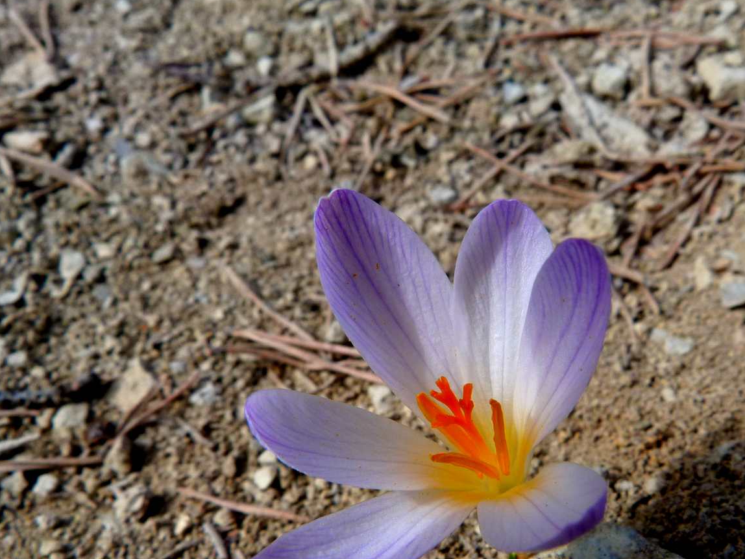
<question>What's the depth of the pale lavender petal @ (348,551) in this frame? Tell me briefly.</question>
<answer>Depth: 11.8 cm.</answer>
<question>the orange stigma @ (466,432) vs the dry twig @ (243,506), which is further away
Tell me briefly.</question>
<answer>Probably the dry twig.</answer>
<question>Depth reading at the crocus flower @ (446,377)? Answer in a sentence.</question>
<answer>I'd estimate 14.1 cm.</answer>
<question>Which is farther away in this picture, point (429,26) or point (22,335)? Answer in a sentence.</question>
<answer>It would be point (429,26).</answer>
<question>is point (622,328) nearer to camera compared to point (315,80)
Return a boolean.</question>
<answer>true</answer>
<question>Please estimate how far the pale lavender petal @ (348,551) lies from point (429,26). Tell me briefly.</question>
<answer>About 15.6 cm, straight-line.</answer>
